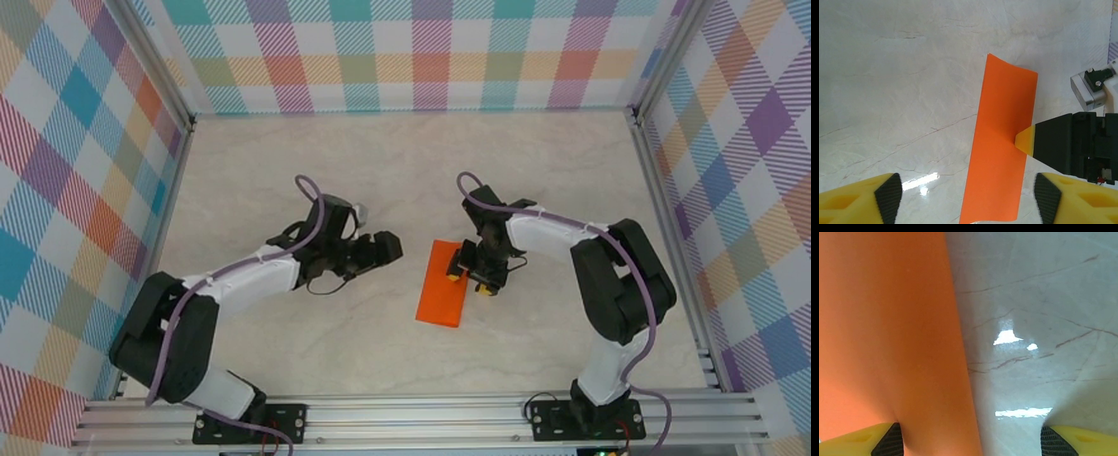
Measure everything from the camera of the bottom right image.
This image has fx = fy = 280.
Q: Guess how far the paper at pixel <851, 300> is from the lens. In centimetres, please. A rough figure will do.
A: Somewhere near 8 centimetres.
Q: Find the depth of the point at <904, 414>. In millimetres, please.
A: Maybe 95 millimetres.
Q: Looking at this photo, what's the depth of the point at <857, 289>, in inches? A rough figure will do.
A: That's 3 inches.
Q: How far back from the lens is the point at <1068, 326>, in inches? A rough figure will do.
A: It's about 3 inches away.
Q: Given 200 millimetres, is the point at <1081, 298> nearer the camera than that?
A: Yes.
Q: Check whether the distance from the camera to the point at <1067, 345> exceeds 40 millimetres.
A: Yes.
